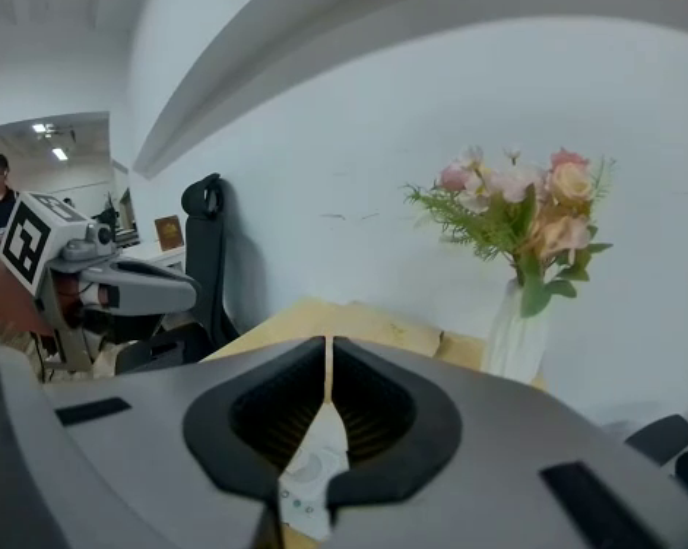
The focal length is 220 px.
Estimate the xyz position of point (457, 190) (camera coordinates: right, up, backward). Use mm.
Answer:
(114, 79, -195)

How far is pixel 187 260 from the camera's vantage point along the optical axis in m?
0.891

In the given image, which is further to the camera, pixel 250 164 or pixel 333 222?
pixel 250 164

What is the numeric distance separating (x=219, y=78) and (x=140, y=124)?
3.208 feet

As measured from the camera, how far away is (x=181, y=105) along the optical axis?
1.972ft

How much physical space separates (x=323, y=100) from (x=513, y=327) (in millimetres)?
538

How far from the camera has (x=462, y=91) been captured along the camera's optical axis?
0.262 metres

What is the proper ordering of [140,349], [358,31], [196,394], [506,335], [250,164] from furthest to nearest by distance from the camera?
[140,349], [250,164], [358,31], [506,335], [196,394]

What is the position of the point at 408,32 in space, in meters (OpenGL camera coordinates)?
(0.127, 0.426, -0.247)

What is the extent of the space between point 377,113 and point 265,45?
0.413 metres

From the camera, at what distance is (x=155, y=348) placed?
836mm

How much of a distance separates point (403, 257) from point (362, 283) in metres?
0.134

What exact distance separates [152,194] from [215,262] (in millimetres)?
1794

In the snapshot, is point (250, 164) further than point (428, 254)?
Yes

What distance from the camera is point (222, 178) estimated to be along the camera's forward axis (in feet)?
2.454

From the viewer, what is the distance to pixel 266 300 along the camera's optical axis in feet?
2.817

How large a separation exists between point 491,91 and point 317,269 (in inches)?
22.12

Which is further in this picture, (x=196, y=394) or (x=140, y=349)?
(x=140, y=349)

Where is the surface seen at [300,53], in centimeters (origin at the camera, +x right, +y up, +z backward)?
(-10.2, 53.1, -36.5)

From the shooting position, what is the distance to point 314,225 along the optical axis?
1.852ft

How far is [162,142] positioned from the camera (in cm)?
96.8

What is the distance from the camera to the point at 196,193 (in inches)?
27.48

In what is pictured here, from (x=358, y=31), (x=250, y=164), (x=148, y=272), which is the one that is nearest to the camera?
(x=148, y=272)
